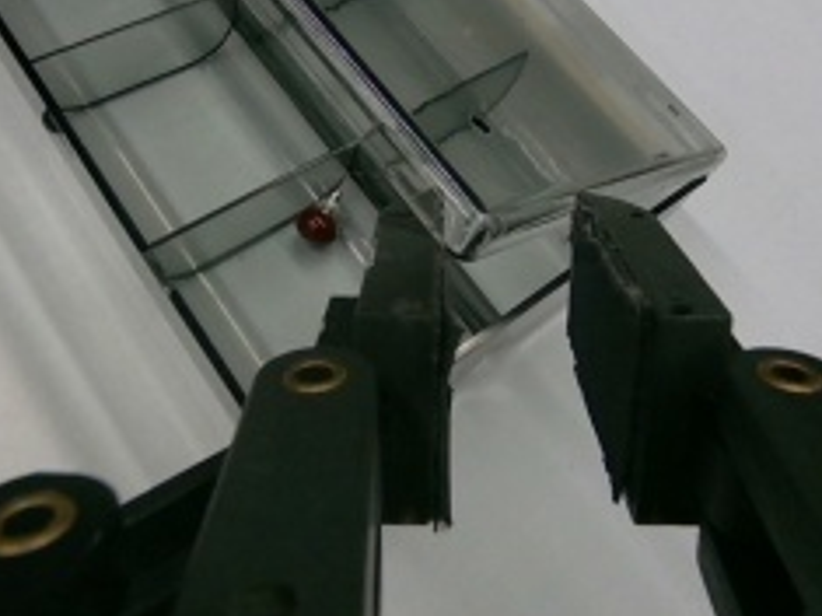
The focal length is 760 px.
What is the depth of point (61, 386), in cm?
17.5
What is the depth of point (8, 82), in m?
0.21
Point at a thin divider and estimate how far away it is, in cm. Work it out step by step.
Location: (134, 54)
Edge pixels: (51, 88), (237, 16)
Span in the image = √((237 − 51)² + (88 − 16)²) = 199 px
Actual span ≈ 5.5 cm
Depth = focal length × actual span / span in the image = 760 × 5.5 / 199 = 21.0 cm
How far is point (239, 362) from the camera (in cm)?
18.7
